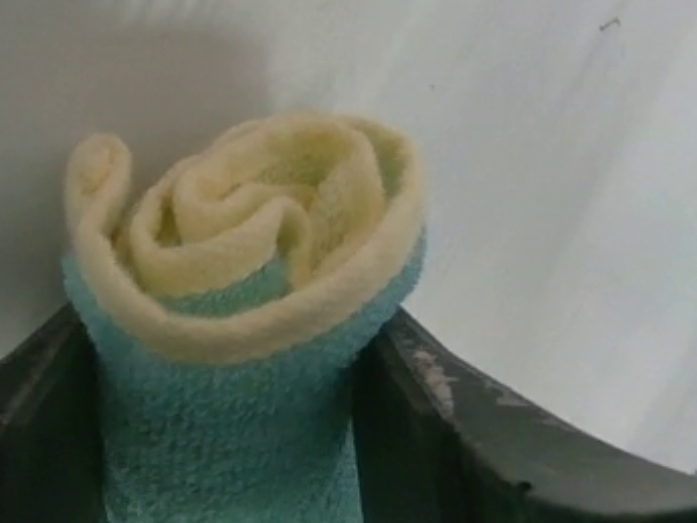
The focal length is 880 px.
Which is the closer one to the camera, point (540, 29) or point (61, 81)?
point (61, 81)

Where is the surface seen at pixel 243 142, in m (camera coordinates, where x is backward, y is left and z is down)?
(-0.130, 0.016, -0.018)

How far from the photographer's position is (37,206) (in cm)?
12.6

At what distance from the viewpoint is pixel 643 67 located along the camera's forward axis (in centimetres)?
25.3

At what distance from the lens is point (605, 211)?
0.288 metres

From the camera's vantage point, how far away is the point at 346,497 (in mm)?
138

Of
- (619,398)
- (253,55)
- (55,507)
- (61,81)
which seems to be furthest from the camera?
(619,398)

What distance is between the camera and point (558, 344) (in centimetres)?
32.6

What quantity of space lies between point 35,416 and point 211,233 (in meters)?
0.040

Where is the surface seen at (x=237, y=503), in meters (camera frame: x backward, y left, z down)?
(-0.125, 0.016, 0.034)

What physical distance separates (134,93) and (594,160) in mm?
170

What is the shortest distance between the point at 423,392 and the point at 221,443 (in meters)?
0.033

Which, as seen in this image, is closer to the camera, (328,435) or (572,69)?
(328,435)

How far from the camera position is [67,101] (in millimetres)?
120

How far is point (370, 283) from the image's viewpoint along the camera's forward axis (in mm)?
116

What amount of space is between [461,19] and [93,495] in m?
0.116

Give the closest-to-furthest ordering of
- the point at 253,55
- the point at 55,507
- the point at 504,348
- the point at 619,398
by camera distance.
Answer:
the point at 55,507 → the point at 253,55 → the point at 504,348 → the point at 619,398

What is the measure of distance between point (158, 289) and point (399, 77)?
0.079m

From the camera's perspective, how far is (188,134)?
14.0cm

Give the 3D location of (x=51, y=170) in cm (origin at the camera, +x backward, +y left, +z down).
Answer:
(-12.4, 4.4, -1.3)

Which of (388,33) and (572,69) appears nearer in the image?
(388,33)

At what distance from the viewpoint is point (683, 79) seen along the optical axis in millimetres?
279

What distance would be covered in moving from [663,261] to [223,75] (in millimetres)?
267
